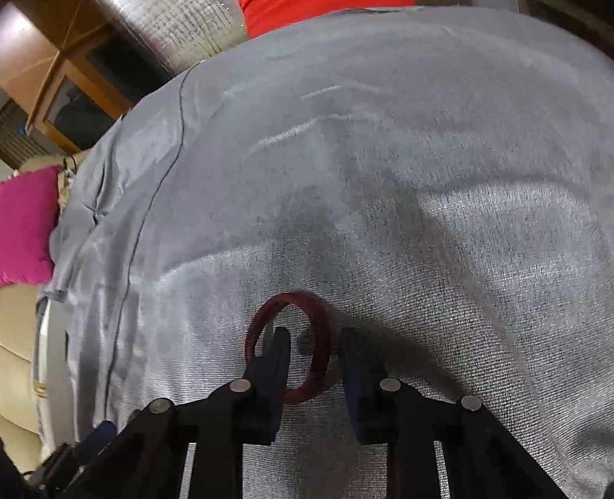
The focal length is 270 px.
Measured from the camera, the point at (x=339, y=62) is 27.1 centimetres away.
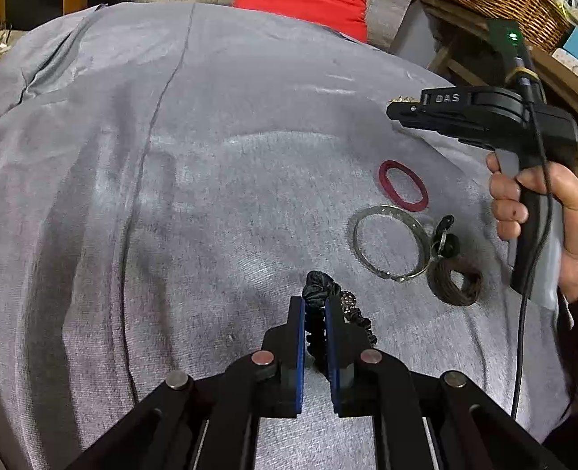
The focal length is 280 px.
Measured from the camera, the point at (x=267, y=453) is 10.3 centimetres away.
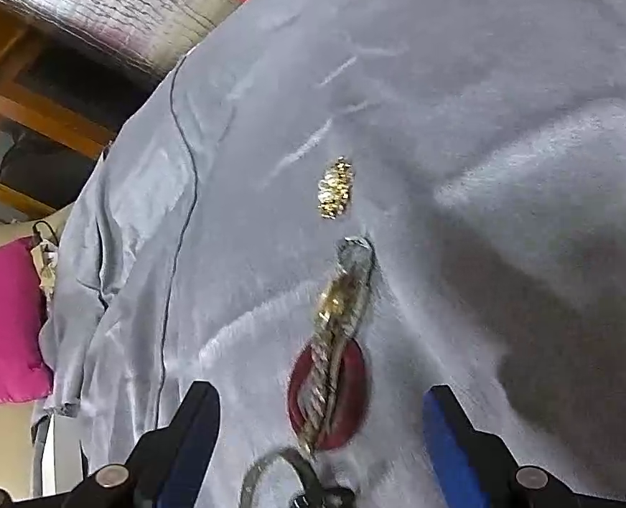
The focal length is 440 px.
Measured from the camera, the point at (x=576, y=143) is 14.8 centimetres away.
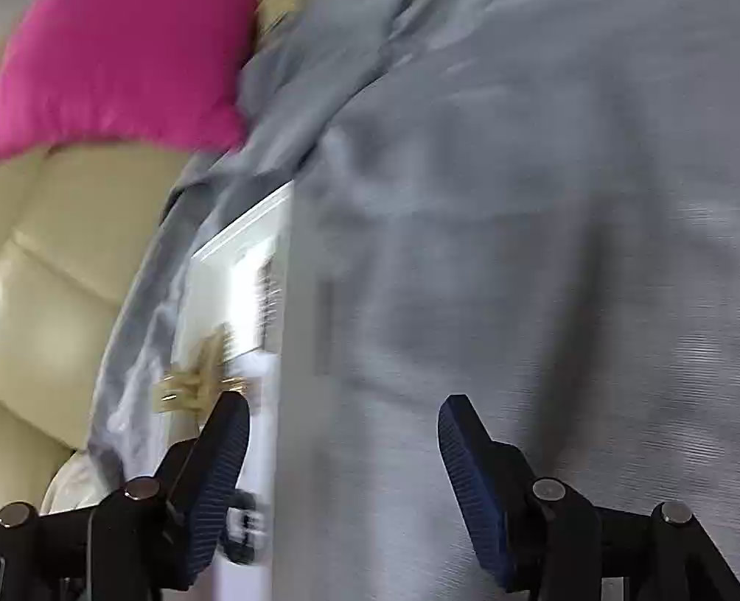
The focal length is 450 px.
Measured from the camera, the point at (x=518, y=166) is 26.0 centimetres away.
